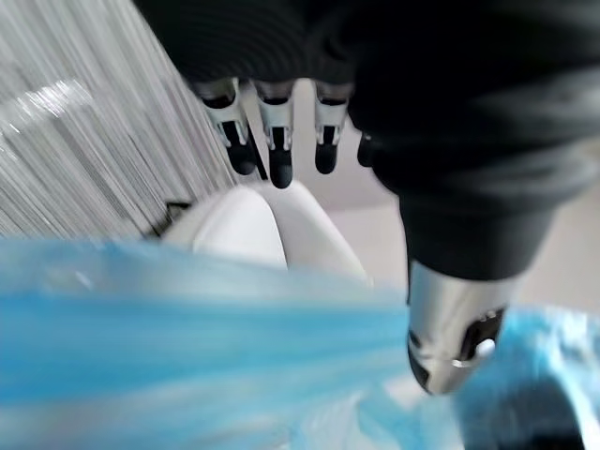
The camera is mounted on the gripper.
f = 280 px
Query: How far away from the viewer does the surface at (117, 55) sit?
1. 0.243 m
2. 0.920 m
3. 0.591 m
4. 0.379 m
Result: 2.
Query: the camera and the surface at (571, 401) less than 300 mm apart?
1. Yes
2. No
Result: 1.
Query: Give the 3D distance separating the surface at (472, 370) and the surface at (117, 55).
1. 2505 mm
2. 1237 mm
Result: 2.
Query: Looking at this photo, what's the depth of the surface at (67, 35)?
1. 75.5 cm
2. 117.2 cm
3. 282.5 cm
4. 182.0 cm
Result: 1.
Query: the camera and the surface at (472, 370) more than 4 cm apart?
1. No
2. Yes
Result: 2.
